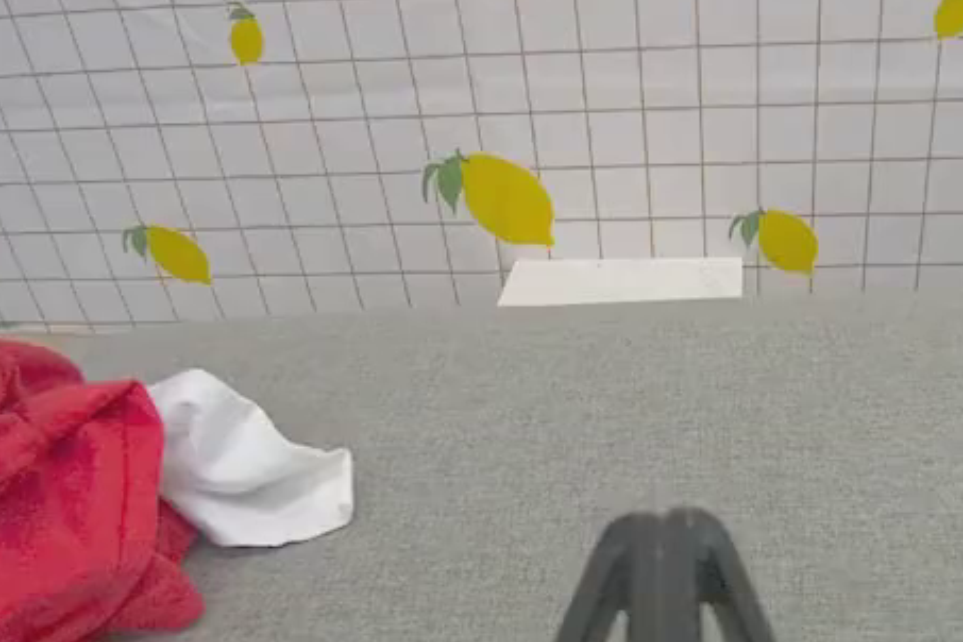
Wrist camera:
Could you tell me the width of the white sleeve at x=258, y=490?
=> I'd put it at 4.1cm.
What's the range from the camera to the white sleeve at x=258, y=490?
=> Looks like 32.5cm.
